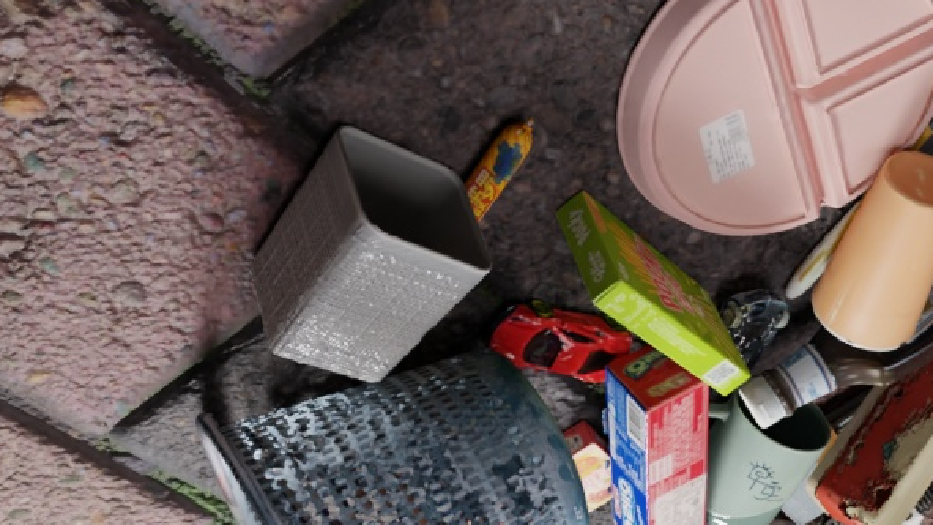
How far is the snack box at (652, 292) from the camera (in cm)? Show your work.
Edges: (557, 218), (750, 377)
Real span ≈ 16.5 cm
Span in pixels = √((750 − 557)² + (377 − 218)²) = 250 px
Focal length ≈ 1450 px
Depth = focal length × real span / span in pixels = 1450 × 16.5 / 250 = 95.7 cm
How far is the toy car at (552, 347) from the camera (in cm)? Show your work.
Edges: (500, 319), (631, 350)
Real span ≈ 9.3 cm
Span in pixels = √((631 − 500)² + (350 − 319)²) = 135 px
Depth = focal length × real span / span in pixels = 1450 × 9.3 / 135 = 99.9 cm
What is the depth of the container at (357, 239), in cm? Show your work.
Edges: (437, 162), (303, 364)
Real span ≈ 14.1 cm
Span in pixels = √((437 − 303)² + (364 − 162)²) = 242 px
Depth = focal length × real span / span in pixels = 1450 × 14.1 / 242 = 84.5 cm
